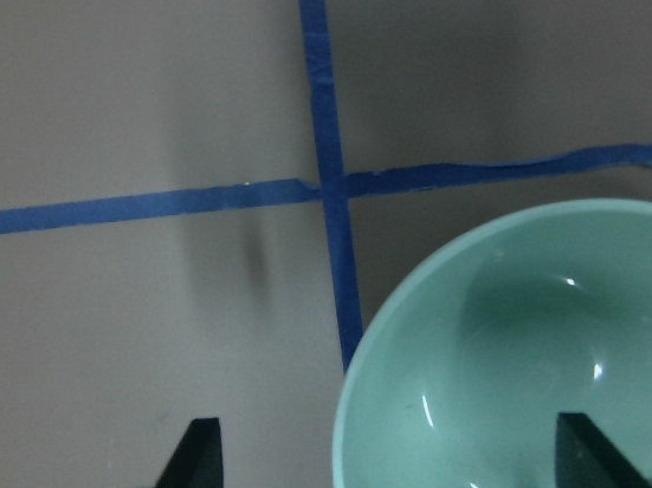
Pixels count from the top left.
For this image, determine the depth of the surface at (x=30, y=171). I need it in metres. 0.220 m from the camera.
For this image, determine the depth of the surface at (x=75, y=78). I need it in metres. 0.214 m from the camera.
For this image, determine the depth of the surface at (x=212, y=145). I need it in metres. 0.216 m from the camera.
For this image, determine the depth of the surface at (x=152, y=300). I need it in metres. 0.228 m from the camera.
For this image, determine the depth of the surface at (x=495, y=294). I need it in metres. 0.205 m from the camera.
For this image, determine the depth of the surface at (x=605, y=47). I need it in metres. 0.203 m from the camera.
